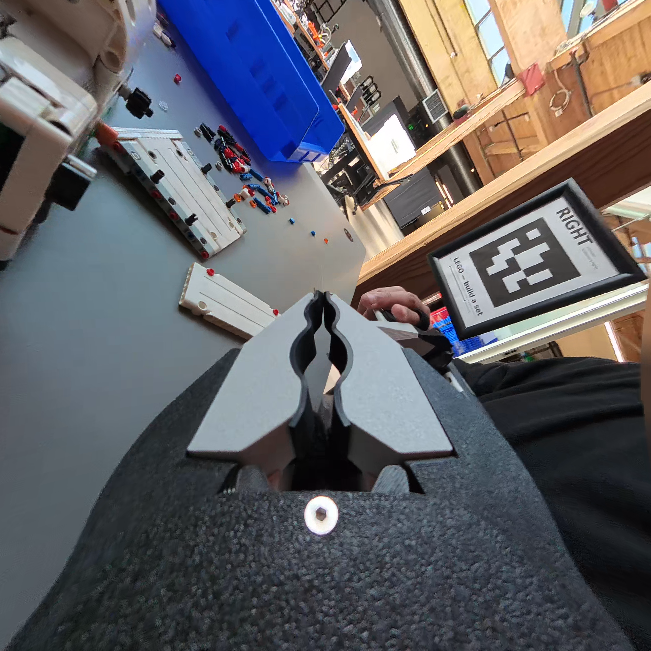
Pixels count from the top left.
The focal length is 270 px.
the surface at (286, 44) camera distance: 48.6 cm
the surface at (138, 407) distance to camera: 13.2 cm
viewer distance to the surface at (382, 141): 364.7 cm
closest to lens, the surface at (306, 640) or the surface at (162, 208): the surface at (306, 640)
measured depth of the surface at (106, 576): 4.3 cm
the surface at (159, 258) distance to camera: 17.9 cm
